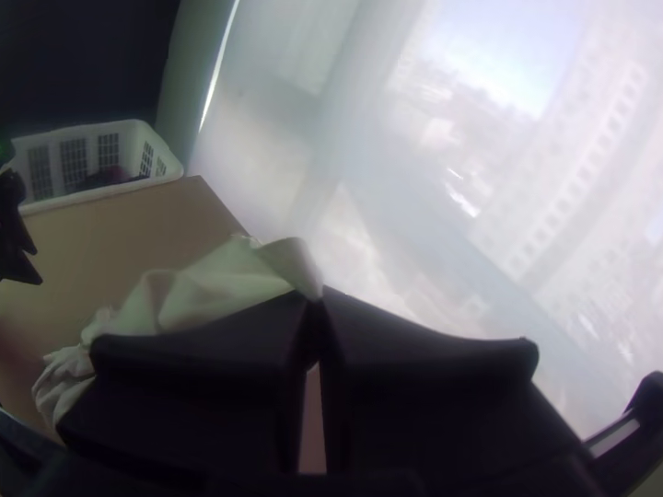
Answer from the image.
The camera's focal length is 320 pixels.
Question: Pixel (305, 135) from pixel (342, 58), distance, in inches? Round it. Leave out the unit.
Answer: 9

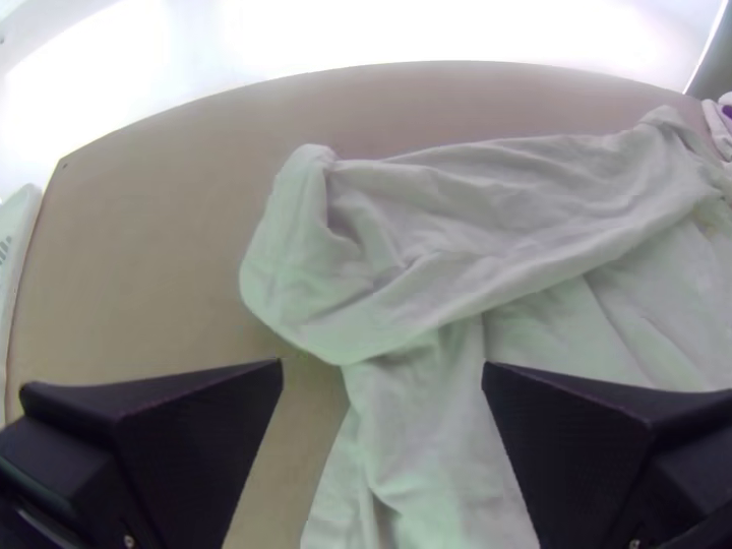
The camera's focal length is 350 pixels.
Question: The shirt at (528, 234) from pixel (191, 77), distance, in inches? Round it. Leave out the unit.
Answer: 15

